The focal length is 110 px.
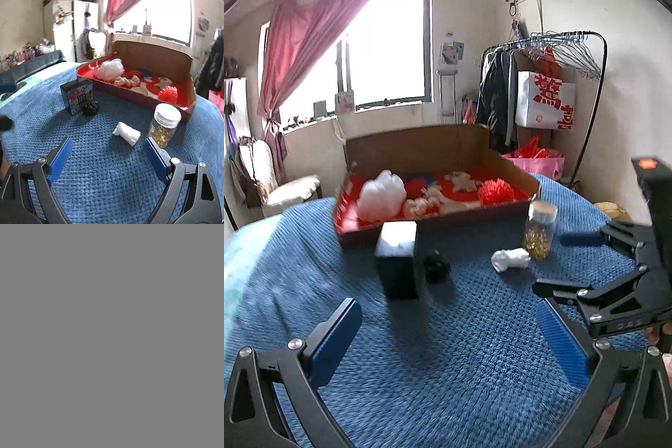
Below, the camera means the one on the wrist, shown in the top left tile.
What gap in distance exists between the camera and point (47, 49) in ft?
3.65

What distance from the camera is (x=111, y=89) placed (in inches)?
11.03

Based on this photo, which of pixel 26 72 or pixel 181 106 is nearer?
pixel 181 106

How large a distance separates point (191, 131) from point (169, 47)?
1781mm

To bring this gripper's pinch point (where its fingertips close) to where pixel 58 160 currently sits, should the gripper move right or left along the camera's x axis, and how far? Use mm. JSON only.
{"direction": "left", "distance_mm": 39}

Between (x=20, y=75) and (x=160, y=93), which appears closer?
(x=160, y=93)

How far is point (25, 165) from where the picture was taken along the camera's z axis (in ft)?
0.19

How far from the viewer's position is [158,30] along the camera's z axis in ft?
4.38

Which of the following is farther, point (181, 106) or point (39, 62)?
point (39, 62)

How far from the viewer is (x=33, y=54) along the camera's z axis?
1.01 metres

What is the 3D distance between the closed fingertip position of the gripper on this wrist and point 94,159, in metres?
0.06

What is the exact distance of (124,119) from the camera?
0.23 m

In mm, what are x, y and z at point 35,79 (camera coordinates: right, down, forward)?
(-411, -176, 446)

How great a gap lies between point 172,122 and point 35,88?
468 mm

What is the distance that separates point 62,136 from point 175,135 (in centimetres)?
23.8

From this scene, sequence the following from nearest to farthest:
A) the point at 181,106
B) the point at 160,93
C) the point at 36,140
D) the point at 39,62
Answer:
the point at 36,140, the point at 160,93, the point at 181,106, the point at 39,62

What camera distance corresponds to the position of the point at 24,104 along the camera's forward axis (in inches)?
10.61

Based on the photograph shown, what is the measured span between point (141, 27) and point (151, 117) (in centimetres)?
207.0

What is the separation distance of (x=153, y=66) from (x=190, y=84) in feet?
0.69

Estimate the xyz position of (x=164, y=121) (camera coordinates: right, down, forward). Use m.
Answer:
(0.074, 0.014, 0.136)

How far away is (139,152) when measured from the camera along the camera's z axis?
17.4 cm

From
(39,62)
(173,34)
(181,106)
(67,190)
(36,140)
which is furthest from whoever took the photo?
(173,34)

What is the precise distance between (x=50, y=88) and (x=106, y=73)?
0.700 ft

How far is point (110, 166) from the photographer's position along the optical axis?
0.15 meters

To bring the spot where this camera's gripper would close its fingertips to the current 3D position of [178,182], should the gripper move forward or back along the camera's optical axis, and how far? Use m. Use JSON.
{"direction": "back", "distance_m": 0.083}

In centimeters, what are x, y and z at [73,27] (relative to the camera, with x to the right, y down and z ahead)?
(-65.3, -146.5, 133.0)

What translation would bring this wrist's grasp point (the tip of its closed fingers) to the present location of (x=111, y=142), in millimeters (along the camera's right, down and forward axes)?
(3, 22, 61)
